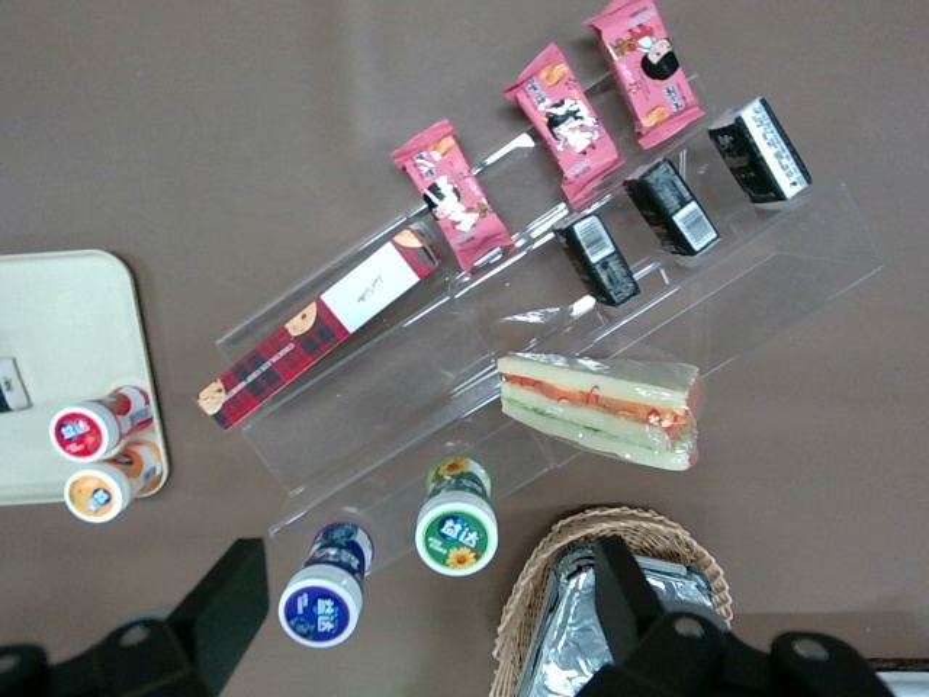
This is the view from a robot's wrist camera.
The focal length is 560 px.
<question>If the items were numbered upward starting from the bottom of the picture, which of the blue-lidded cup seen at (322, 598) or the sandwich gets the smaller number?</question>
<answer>the blue-lidded cup</answer>
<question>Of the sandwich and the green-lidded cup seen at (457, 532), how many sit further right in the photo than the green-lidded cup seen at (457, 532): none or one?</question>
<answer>one</answer>
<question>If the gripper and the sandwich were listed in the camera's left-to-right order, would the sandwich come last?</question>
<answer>yes</answer>
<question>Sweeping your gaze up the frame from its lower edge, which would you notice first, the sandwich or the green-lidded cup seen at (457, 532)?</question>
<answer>the green-lidded cup</answer>
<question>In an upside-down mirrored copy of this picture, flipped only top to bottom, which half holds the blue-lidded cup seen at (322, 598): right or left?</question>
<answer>left</answer>
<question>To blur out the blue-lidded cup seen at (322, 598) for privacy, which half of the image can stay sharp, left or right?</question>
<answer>right</answer>
